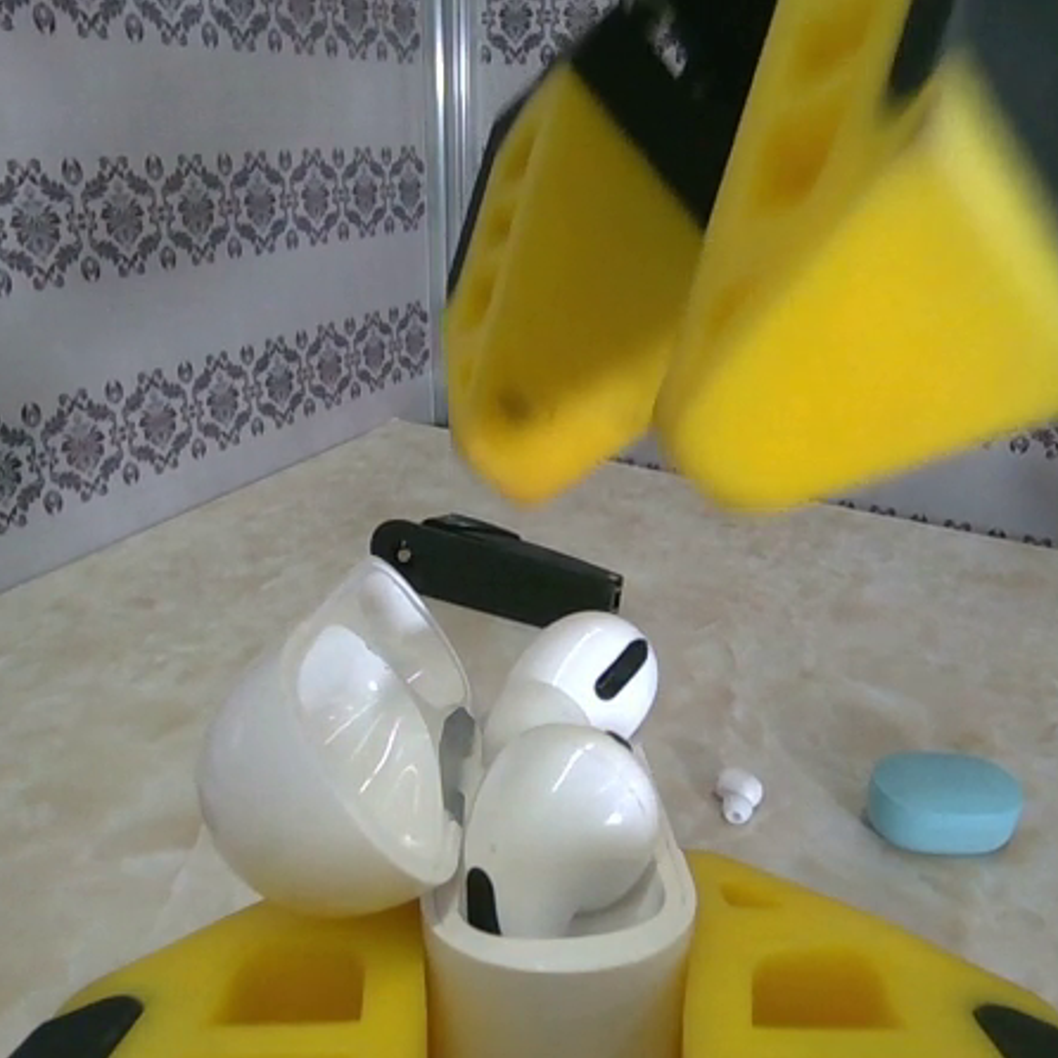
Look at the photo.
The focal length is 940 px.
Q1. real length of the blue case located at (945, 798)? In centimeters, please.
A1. 6.0

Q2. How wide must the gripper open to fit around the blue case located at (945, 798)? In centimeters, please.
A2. 4.2

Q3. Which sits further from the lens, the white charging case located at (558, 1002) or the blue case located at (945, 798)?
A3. blue case

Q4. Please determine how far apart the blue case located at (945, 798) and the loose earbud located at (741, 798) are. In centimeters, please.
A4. 8.0

